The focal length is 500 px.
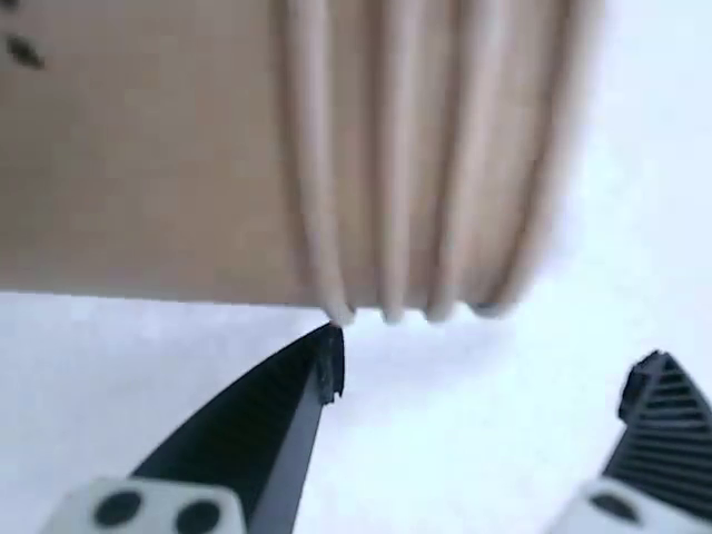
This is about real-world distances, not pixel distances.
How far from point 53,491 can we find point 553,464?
0.176 meters

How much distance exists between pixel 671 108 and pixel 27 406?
210 millimetres

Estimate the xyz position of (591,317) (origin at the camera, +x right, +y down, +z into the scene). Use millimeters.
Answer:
(82, 20, 171)

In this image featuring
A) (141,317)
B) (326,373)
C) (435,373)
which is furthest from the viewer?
(435,373)

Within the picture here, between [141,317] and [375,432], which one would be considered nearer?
[141,317]

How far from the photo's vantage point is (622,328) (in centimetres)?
17.6

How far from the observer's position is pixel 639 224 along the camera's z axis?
16.1cm

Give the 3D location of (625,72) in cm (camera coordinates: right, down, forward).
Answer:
(7.8, -5.3, 14.4)

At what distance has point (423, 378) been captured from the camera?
0.170m

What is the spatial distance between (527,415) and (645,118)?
0.106m

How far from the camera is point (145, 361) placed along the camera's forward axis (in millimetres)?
151

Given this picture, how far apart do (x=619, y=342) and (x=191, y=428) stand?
14.9 centimetres

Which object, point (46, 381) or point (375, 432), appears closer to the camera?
point (46, 381)

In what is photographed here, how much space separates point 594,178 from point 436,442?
0.103 metres

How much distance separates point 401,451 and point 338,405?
31 mm

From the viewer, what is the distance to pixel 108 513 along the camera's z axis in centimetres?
7.3

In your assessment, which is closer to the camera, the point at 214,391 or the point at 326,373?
the point at 326,373

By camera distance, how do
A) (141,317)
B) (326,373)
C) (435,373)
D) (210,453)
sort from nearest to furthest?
(210,453) → (326,373) → (141,317) → (435,373)

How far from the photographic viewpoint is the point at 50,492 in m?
0.164

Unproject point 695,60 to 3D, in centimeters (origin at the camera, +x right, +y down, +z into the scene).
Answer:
(10.1, -5.8, 14.7)

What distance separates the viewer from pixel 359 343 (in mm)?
161

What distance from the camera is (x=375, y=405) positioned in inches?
6.74

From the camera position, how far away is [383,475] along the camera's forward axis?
0.183 meters
